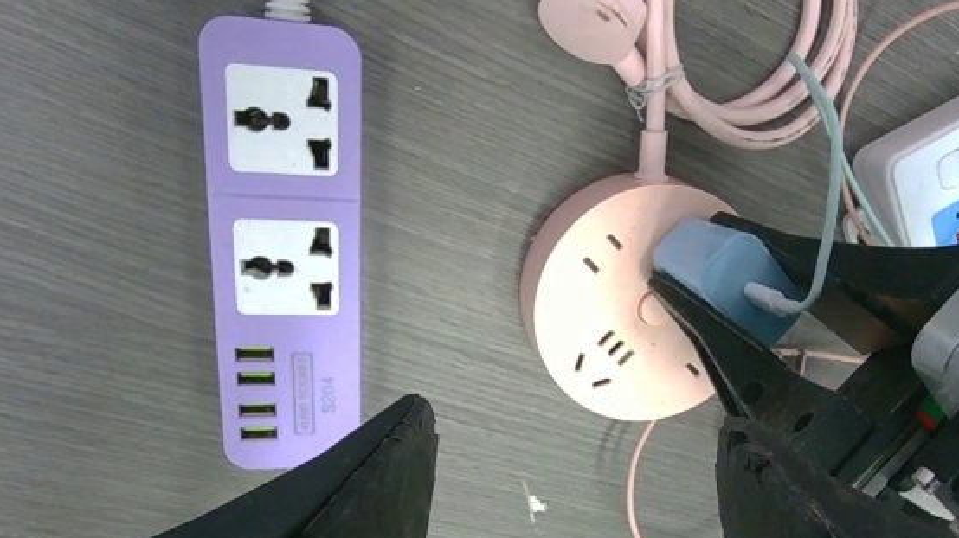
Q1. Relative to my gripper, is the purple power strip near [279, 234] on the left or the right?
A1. Left, as far as I can tell.

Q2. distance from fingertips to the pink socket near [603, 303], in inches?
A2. 6 inches.

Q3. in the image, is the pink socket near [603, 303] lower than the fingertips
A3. No.

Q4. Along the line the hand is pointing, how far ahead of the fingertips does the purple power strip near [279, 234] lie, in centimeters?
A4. Estimated 11 centimeters.

